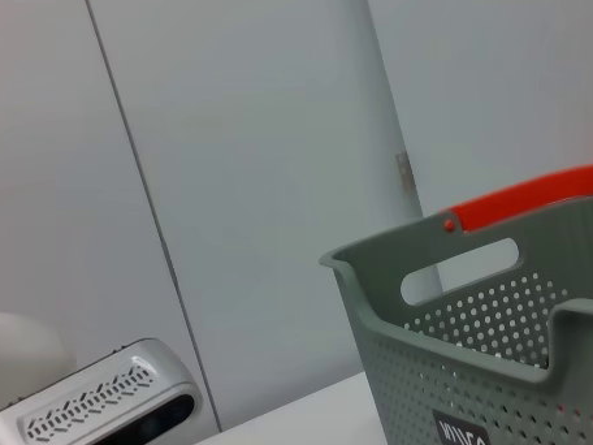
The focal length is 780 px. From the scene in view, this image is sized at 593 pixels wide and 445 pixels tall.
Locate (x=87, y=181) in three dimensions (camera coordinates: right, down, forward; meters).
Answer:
(-0.217, -0.043, 0.827)

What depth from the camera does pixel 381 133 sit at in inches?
36.60

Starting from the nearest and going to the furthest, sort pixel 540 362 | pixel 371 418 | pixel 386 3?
pixel 540 362 < pixel 371 418 < pixel 386 3

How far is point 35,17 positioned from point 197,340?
37.6 centimetres

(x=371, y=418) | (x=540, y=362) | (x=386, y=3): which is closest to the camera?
(x=540, y=362)

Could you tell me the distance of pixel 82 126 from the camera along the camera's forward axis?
822 millimetres

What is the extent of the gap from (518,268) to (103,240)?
0.430 metres

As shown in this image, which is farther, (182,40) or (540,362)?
(182,40)

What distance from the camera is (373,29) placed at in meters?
0.918

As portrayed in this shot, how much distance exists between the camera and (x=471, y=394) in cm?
41.0

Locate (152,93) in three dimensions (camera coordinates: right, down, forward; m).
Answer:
(-0.153, -0.138, 0.843)

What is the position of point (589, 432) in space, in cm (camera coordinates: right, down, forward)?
(12.4, 8.9, 33.5)

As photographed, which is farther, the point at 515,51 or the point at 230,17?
the point at 230,17

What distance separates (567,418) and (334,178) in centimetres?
59.1

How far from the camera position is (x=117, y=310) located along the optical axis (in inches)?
33.21

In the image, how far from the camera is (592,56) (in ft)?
2.091

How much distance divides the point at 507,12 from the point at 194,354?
0.481m

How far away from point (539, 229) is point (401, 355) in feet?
0.746

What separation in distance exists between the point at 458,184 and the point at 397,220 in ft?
0.376

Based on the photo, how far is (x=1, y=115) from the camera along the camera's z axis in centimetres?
79.6

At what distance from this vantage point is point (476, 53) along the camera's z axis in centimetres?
76.1

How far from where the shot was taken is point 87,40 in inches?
32.22

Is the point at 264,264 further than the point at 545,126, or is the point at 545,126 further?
the point at 264,264
